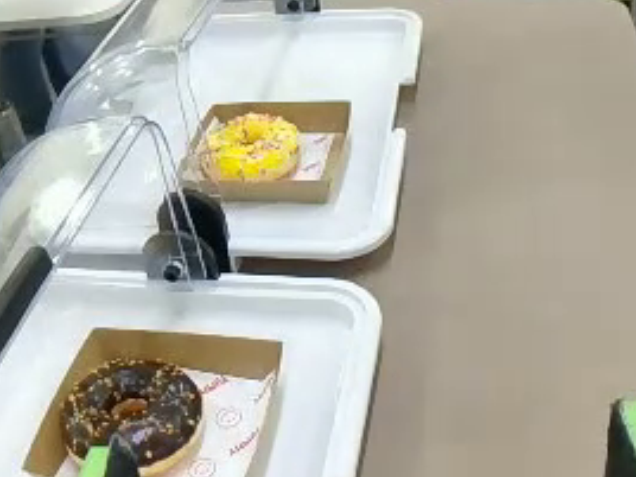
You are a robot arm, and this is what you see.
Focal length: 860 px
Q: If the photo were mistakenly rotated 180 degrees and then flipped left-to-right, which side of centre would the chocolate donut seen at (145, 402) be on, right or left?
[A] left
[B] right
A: A
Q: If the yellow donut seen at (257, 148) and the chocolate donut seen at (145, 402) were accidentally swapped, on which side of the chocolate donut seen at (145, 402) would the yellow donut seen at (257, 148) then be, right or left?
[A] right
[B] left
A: B
